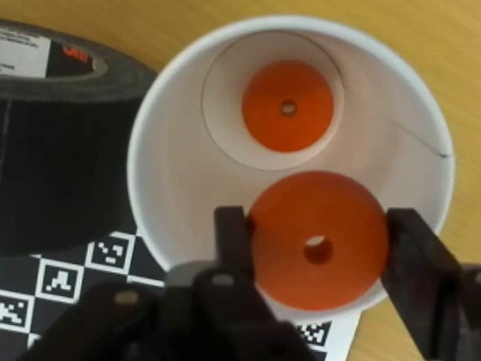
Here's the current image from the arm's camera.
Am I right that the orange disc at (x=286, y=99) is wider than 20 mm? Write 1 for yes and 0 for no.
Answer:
1
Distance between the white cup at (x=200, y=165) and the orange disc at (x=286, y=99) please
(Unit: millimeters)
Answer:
approx. 48 mm
